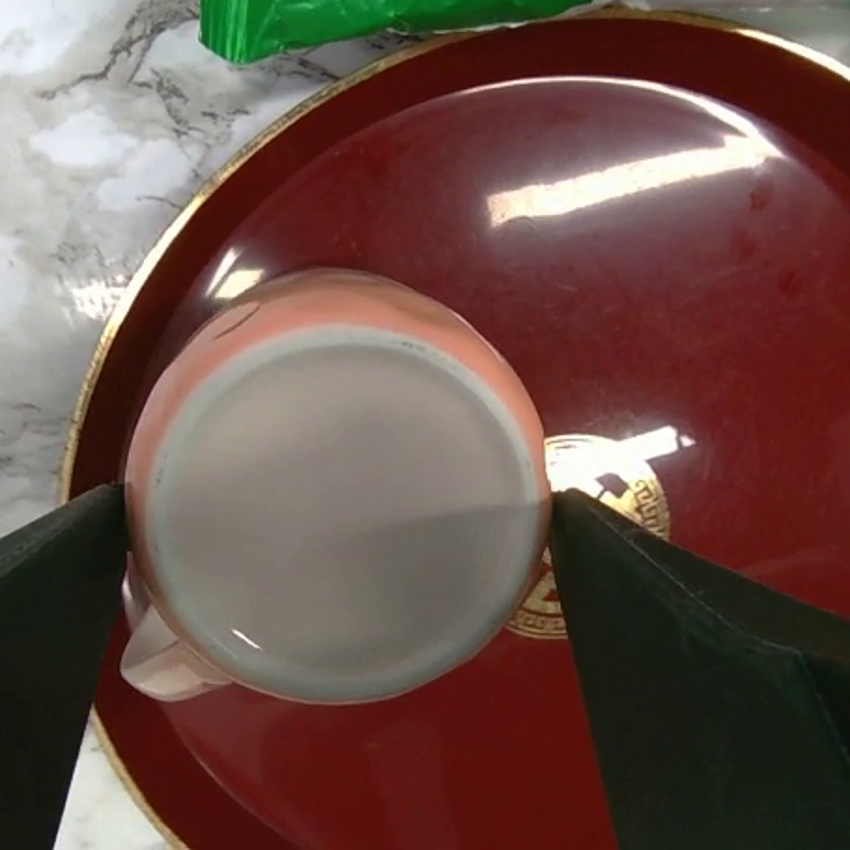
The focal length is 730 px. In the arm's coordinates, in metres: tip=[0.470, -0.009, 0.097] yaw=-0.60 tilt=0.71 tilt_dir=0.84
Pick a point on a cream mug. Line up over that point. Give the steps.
Cream mug: pixel (337, 475)
Going straight down, the gripper lands at: (337, 502)
Error right in the picture ~ -0.001 m
Error up in the picture ~ 0.010 m
Picture right, in the arm's axes = (cos(yaw), sin(yaw)) = (cos(-0.60), sin(-0.60)) = (0.825, -0.565)
Picture up, in the arm's axes = (-sin(yaw), cos(yaw)) = (0.565, 0.825)
Move = error right * picture right + error up * picture up = -0.001 * (0.825, -0.565) + 0.010 * (0.565, 0.825) = (0.005, 0.009) m
Target = tip + move = (0.470, -0.009) + (0.005, 0.009) = (0.475, 0.000) m
Distance to move = sqrt(0.005**2 + 0.009**2) = 0.010 m
Lined up already (within 0.02 m)? 0.010 < 0.02, so yes
